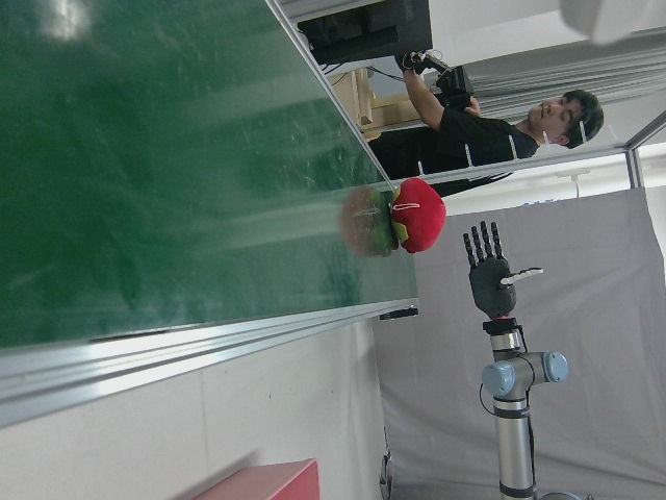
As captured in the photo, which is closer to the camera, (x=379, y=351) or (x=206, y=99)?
(x=206, y=99)

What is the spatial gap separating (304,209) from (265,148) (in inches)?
3.22

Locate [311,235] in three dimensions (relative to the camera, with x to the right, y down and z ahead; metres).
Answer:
(-0.020, -0.012, 0.410)

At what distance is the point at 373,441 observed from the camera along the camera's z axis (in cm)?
147.7

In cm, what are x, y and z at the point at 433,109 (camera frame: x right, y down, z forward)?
(34.3, -48.7, 166.5)

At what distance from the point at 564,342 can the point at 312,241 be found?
4.403 ft

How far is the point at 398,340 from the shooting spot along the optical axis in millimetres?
1661

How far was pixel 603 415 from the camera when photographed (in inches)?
57.17

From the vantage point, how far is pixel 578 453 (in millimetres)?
1461

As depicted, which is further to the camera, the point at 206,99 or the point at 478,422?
the point at 478,422

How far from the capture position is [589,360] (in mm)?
1472

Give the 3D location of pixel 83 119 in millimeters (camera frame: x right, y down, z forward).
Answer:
(-84, -44, 160)

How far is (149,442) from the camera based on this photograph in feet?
1.592

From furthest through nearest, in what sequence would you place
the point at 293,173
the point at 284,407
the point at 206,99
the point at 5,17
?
1. the point at 284,407
2. the point at 293,173
3. the point at 206,99
4. the point at 5,17

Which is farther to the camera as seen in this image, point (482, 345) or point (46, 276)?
point (482, 345)

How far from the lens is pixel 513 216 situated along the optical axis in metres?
1.562

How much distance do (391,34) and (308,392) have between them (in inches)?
31.96

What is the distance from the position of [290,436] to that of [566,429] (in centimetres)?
103.6

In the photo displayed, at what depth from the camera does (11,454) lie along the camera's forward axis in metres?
0.339

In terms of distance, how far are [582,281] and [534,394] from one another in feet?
1.255

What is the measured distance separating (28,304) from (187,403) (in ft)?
1.526

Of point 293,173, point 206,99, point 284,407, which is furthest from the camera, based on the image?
point 284,407

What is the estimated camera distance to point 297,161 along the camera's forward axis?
398 millimetres
